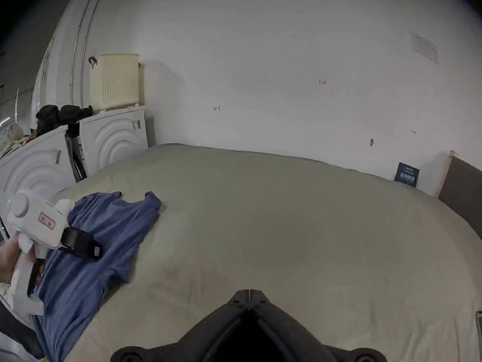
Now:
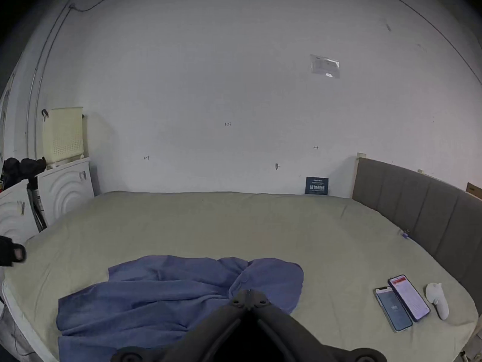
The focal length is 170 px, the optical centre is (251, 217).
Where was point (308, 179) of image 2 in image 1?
[401, 165]
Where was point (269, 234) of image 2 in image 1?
[388, 223]
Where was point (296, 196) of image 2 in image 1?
[390, 182]
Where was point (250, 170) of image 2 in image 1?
[342, 140]
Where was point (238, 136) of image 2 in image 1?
[333, 99]
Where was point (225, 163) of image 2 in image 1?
[314, 126]
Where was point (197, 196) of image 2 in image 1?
[279, 159]
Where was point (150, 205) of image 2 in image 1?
[221, 160]
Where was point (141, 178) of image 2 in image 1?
[208, 132]
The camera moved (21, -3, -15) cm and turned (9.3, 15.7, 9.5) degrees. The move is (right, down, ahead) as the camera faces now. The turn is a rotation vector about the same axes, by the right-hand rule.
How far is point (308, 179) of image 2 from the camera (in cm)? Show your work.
Same point in image 1: (401, 165)
Lens distortion: too large to triangulate
Estimated depth ≈ 116.0 cm
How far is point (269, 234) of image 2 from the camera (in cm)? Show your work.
Same point in image 1: (388, 223)
Lens distortion: too large to triangulate
Estimated depth ≈ 62.6 cm
